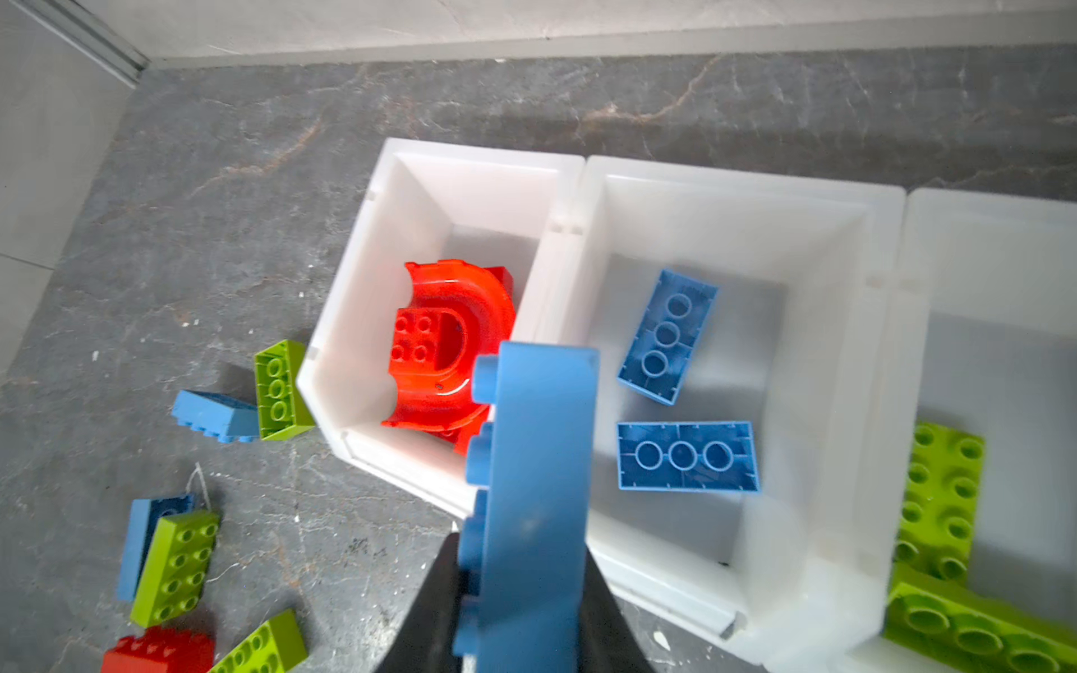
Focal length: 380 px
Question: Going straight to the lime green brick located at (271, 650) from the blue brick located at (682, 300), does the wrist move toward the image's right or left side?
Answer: Left

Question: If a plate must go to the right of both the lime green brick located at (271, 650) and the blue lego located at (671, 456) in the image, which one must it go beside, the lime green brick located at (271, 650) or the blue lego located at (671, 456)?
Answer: The blue lego

